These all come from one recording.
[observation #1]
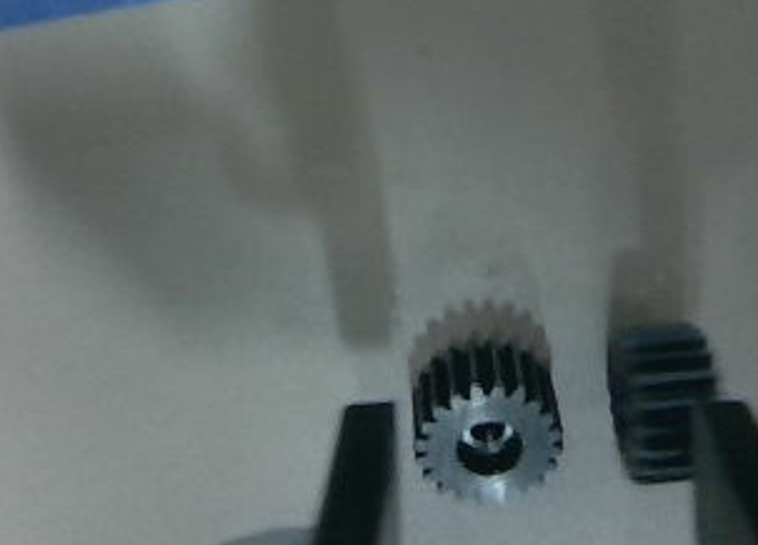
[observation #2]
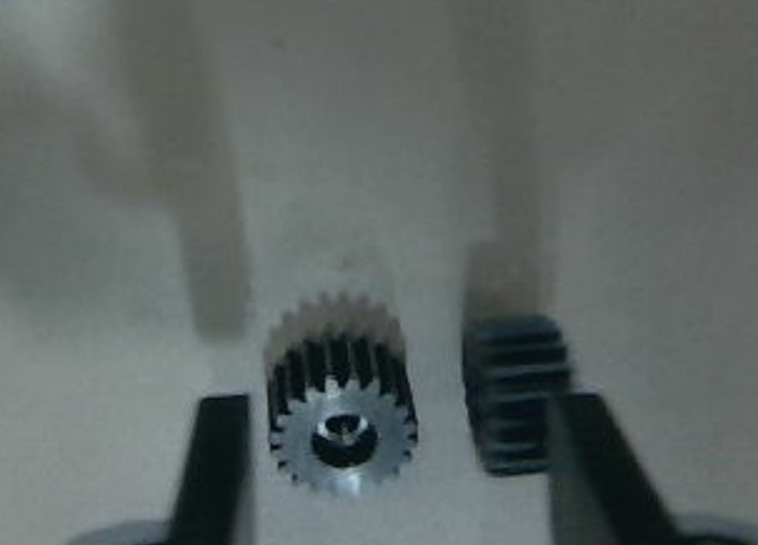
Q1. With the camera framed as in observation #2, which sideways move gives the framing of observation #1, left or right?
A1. Left.

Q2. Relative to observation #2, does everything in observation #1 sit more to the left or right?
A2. Right.

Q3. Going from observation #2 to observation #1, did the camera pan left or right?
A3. Left.

